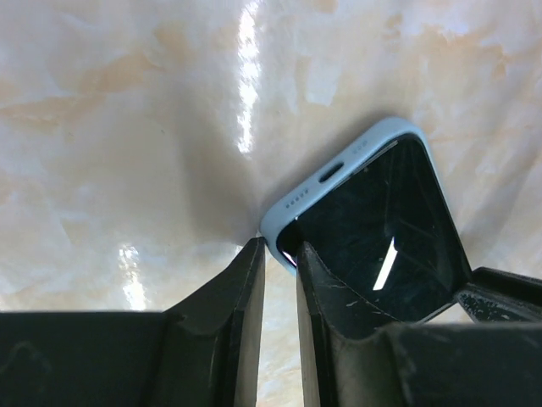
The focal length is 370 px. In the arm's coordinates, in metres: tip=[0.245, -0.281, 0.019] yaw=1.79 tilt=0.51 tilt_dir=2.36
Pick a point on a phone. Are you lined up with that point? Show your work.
Phone: pixel (365, 209)
Where the gripper would land: (277, 251)
Error right in the image ≈ 0.040 m
Error up in the image ≈ 0.010 m
Image right, in the arm's axes = (cos(yaw), sin(yaw)) = (cos(1.79), sin(1.79)) = (-0.217, 0.976)
Image up, in the arm's axes = (-sin(yaw), cos(yaw)) = (-0.976, -0.217)
Move = error right * image right + error up * image up = 0.040 * (-0.217, 0.976) + 0.010 * (-0.976, -0.217) = (-0.018, 0.037) m
Goal = tip + move = (0.245, -0.281) + (-0.018, 0.037) = (0.227, -0.244) m
Distance to move = sqrt((-0.018)^2 + 0.037^2) = 0.041 m
Lined up (within 0.02 m)? 0.041 >= 0.02, so no
